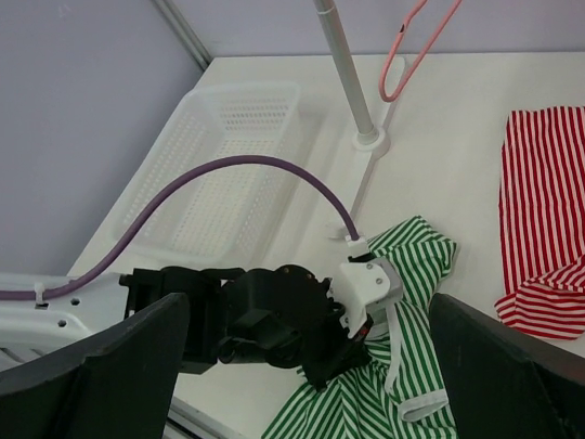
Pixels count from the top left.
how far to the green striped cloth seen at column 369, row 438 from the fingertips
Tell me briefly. Around 38.5 cm to the green striped cloth seen at column 369, row 438.
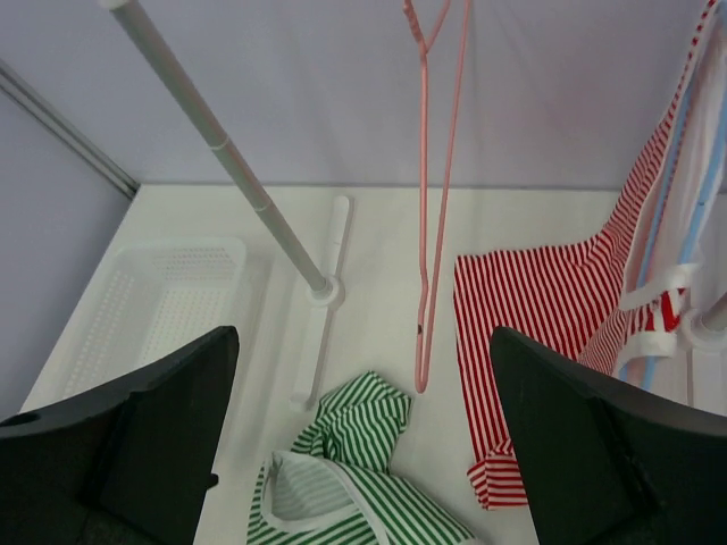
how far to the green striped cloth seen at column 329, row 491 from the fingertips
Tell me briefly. Around 44.6 cm to the green striped cloth seen at column 329, row 491.
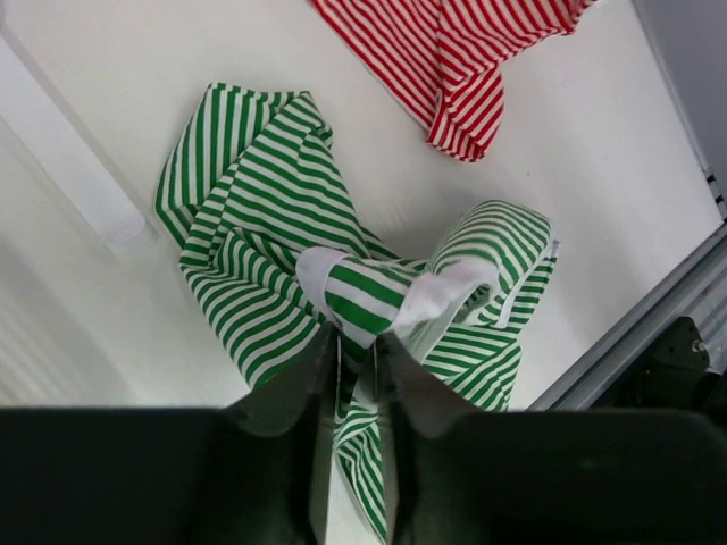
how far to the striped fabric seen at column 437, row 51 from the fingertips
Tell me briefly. Around 32.8 cm to the striped fabric seen at column 437, row 51.
